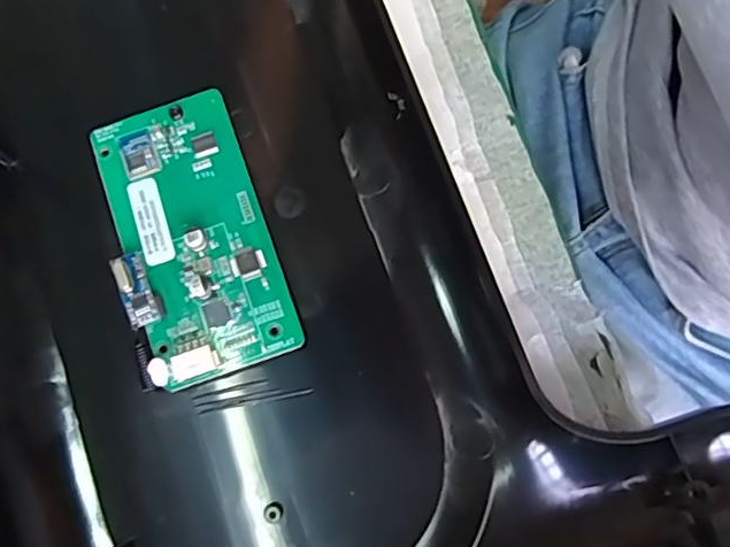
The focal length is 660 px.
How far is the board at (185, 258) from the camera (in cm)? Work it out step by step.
Edge pixels: (141, 112), (228, 375)
Actual span ≈ 9.1 cm
Span in the image = √((228 − 141)² + (375 − 112)²) = 277 px
Depth = focal length × actual span ÷ span in the image = 660 × 9.1 ÷ 277 = 21.7 cm
